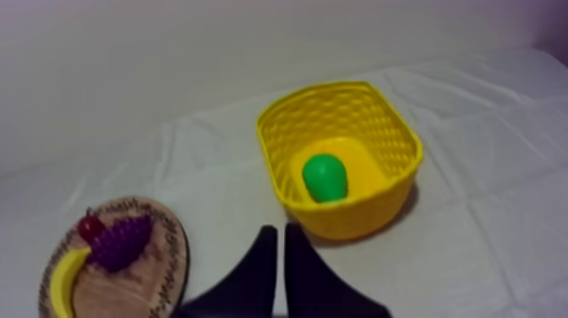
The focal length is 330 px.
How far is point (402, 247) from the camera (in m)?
0.384
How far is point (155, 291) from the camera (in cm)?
38.8
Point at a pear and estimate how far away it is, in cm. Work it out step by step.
Pixel: (326, 178)
Endpoints: (303, 180), (346, 175)
Size in pixels = sqrt((346 - 303)^2 + (180 - 175)^2) = 43 px
Actual size ≈ 5.6 cm
Distance from the camera = focal length * actual size / size in pixels = 330 * 5.6 / 43 = 43.0 cm
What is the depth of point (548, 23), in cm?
60.7
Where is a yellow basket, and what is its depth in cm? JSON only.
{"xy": [354, 216], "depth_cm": 34.7}
